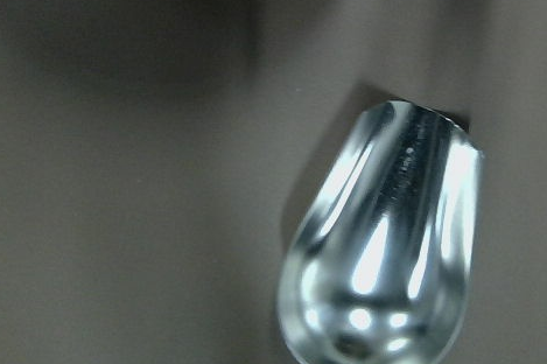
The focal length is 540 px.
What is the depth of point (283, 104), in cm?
29.6
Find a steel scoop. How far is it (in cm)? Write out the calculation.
Location: (372, 288)
Endpoints: (289, 247), (469, 267)
Size in the image = √((469 − 289)² + (267 − 247)²) = 181 px
Actual size ≈ 10.1 cm
Distance = focal length × actual size / size in the image = 540 × 10.1 / 181 = 30.1 cm
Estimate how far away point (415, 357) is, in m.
0.29
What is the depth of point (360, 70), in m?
0.30
